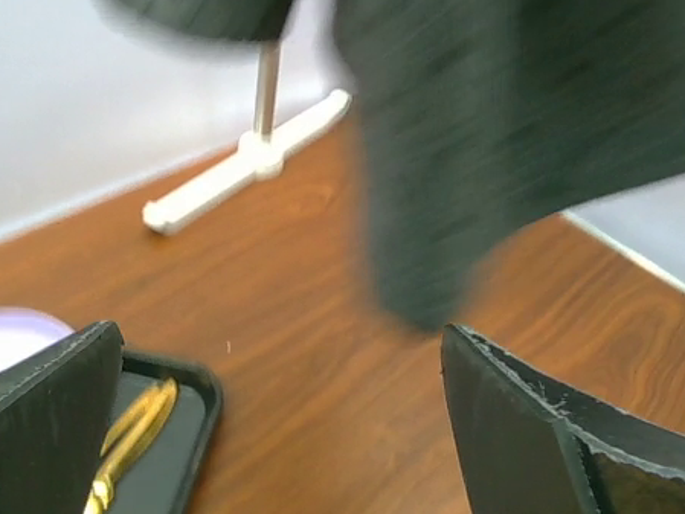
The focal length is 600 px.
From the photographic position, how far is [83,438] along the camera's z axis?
12.2 centimetres

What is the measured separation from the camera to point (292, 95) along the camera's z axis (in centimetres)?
82.9

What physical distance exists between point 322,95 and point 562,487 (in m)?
0.84

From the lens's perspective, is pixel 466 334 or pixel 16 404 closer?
pixel 16 404

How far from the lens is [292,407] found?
0.52 m

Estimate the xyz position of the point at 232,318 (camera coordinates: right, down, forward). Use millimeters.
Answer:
(-109, 60, 586)

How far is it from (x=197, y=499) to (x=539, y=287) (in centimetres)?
42.1

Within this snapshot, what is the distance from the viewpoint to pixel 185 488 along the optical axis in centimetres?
43.9

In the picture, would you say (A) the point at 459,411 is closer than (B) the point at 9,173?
Yes

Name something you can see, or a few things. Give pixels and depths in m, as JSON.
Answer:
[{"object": "black tray", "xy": [199, 404], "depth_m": 0.512}]

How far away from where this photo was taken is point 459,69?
113 mm

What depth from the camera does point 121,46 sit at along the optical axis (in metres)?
0.61

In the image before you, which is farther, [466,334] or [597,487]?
[466,334]

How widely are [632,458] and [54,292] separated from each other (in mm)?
602

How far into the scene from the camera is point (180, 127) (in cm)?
72.9

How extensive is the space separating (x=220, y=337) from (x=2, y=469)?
485 millimetres

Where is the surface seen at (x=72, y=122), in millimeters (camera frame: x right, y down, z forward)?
(-292, -145, 623)

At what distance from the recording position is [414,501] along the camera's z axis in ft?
1.57
